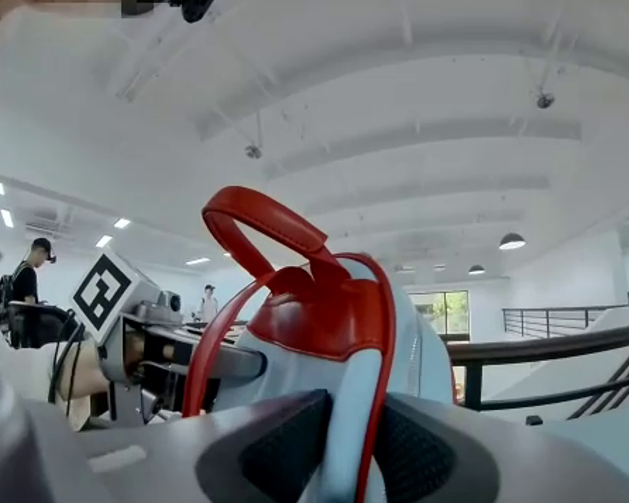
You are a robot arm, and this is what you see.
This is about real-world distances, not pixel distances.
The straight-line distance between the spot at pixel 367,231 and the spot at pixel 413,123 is 3.67 metres.
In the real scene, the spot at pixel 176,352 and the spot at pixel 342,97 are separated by 3.41 metres, point to point.
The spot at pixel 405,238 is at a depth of 6.64 metres.
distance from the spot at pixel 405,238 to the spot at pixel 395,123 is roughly 4.32 metres
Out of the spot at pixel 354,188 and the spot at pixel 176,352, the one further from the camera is the spot at pixel 354,188.
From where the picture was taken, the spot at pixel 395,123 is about 3.04 metres away.
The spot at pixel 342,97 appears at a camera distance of 2.70 metres.
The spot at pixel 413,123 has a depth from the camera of 2.99 metres.
